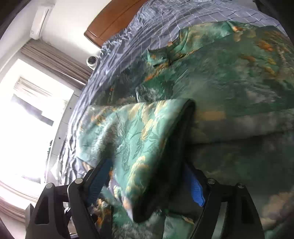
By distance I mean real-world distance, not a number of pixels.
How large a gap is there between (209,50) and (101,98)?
315 millimetres

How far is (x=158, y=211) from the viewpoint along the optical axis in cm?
10.5

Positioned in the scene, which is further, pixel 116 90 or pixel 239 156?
pixel 116 90

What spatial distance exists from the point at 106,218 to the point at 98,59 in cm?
155.9

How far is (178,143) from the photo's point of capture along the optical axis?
0.097 m

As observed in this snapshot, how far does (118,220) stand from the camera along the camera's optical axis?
13.1 cm

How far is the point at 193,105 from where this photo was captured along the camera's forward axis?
108 mm

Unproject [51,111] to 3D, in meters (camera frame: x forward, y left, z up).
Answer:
(2.027, 2.224, 0.356)

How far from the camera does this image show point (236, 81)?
3.41 inches

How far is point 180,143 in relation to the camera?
9.7 cm

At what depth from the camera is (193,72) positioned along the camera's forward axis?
5.34 inches

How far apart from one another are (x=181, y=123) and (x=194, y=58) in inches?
4.94

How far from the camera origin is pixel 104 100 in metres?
0.316

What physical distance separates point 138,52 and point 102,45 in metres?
1.303

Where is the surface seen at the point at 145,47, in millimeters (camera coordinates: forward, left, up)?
(403, -4, 342)

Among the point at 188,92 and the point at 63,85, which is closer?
the point at 188,92

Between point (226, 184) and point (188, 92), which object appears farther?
point (188, 92)
